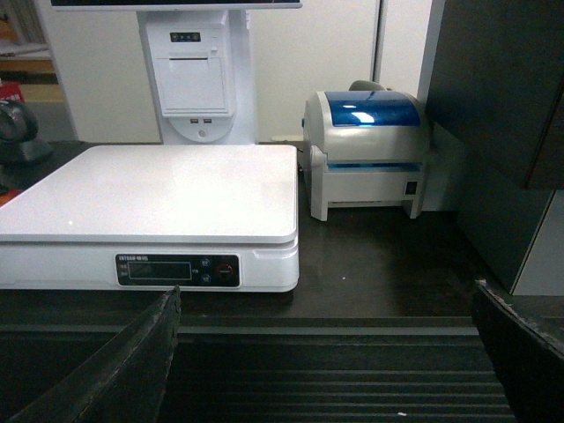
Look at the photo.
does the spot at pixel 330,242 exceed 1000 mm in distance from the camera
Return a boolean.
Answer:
False
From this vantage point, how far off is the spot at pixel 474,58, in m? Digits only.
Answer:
0.359
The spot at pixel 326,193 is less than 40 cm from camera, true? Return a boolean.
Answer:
False
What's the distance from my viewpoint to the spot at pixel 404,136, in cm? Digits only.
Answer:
49.1
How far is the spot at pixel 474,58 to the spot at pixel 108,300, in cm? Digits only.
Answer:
46.3
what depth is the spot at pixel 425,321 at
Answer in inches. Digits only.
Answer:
15.3
